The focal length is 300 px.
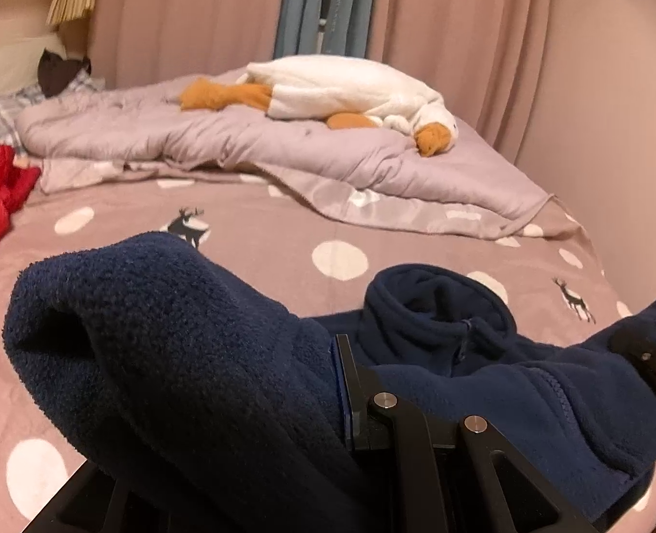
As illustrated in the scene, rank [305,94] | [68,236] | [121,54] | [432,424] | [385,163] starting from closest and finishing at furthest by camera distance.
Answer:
1. [432,424]
2. [68,236]
3. [385,163]
4. [305,94]
5. [121,54]

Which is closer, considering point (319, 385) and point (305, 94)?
point (319, 385)

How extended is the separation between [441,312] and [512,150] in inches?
56.94

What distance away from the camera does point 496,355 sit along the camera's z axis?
21.4cm

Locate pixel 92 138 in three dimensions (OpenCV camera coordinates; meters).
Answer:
(-0.537, -0.299, 0.482)

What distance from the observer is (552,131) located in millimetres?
1007

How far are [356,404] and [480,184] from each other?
598 mm

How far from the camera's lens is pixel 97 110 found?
60.7 centimetres

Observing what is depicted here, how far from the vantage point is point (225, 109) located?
56.6cm

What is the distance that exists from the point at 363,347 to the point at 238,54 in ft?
4.373

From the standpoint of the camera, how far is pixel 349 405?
3.15 inches

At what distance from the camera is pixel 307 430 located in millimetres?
69

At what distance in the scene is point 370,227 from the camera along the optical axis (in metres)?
0.420

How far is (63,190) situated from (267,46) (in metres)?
1.047

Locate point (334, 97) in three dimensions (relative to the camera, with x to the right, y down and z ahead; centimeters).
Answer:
(1.9, -38.0, 60.0)

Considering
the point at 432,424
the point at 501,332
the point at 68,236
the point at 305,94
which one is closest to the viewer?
the point at 432,424

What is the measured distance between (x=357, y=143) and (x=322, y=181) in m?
0.113

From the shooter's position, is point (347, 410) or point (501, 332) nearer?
point (347, 410)

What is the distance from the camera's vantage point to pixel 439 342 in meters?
0.209

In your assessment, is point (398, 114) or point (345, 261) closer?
point (345, 261)

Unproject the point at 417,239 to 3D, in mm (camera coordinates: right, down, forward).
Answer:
(130, -39, 420)

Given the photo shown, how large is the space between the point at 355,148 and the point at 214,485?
1.662 ft

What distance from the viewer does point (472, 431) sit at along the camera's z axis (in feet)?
0.218
